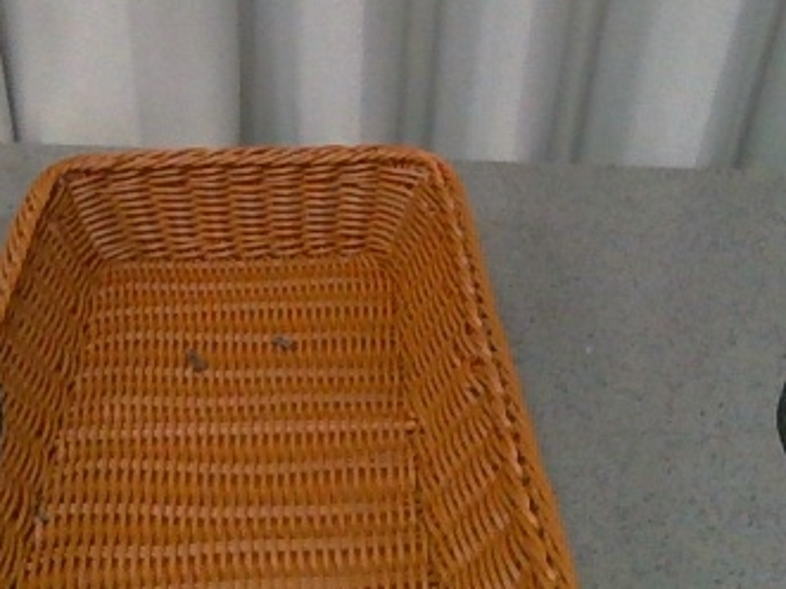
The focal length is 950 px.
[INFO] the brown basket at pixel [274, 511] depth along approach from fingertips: 199 mm
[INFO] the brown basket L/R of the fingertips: Left
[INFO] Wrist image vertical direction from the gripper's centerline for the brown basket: Down
